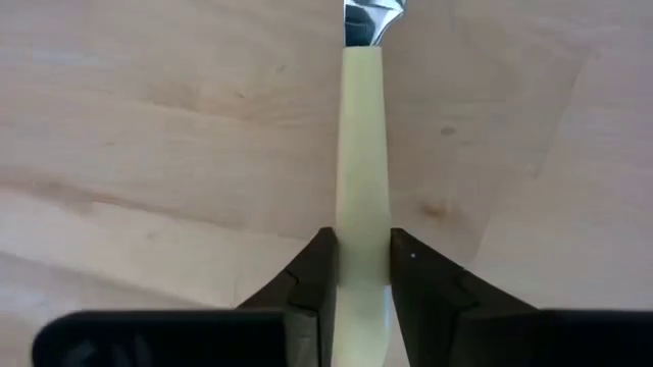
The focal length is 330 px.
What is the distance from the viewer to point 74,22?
0.122 metres

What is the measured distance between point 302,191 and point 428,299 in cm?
7.1

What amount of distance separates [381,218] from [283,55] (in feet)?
0.212

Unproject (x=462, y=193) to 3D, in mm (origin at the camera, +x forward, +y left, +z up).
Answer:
(119, -49, -3)

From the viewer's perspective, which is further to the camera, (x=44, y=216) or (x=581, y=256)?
(x=44, y=216)

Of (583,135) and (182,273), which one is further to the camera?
(182,273)

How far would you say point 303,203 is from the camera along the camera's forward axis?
13.1cm

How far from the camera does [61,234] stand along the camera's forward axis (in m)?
0.159

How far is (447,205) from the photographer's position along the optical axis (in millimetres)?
122

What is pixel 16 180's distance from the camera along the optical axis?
0.152 metres

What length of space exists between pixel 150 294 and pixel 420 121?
0.494ft

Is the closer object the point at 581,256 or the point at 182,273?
the point at 581,256

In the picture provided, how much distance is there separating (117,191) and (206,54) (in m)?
0.075

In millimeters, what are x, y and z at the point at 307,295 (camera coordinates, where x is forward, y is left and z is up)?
(63, 4, -21)

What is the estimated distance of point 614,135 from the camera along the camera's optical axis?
10.4 centimetres

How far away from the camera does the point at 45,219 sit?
15.7cm

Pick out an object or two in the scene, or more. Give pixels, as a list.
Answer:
- blade (372,15)

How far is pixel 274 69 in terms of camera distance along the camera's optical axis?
0.379 feet
